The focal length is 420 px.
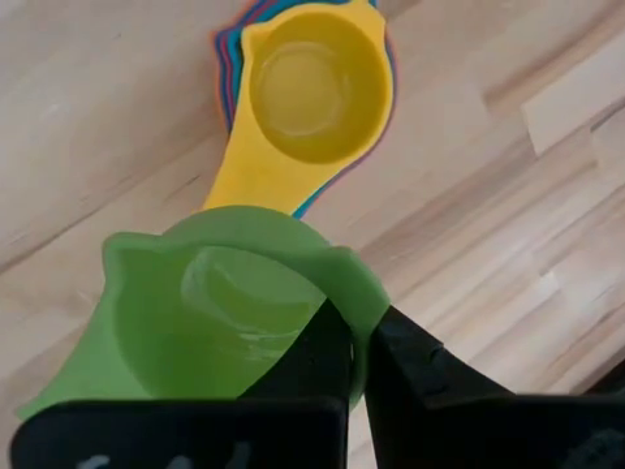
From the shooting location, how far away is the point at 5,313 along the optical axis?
0.221m

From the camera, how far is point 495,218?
1.012 ft

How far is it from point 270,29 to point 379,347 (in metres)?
0.134

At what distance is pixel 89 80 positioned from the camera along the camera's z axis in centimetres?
20.4

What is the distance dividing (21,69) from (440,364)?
0.222 meters

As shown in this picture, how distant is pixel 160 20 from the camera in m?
0.206

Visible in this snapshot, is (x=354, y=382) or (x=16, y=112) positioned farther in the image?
(x=16, y=112)

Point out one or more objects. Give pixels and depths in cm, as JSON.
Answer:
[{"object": "green cup", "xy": [208, 313], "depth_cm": 12.3}]

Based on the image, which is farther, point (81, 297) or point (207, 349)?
point (81, 297)

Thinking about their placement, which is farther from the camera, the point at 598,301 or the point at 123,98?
the point at 598,301

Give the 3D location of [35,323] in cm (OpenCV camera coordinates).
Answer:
(-15.0, 4.8, 22.7)

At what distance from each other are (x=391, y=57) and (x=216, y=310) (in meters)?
0.193

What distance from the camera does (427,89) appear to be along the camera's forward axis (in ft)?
0.860

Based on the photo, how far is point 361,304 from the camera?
0.094 meters

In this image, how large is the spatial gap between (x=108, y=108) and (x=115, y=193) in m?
0.043

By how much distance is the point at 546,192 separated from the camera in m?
0.317

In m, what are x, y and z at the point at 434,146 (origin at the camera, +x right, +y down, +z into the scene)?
(0.080, -0.057, 0.275)

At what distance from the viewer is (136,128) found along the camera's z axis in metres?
0.216
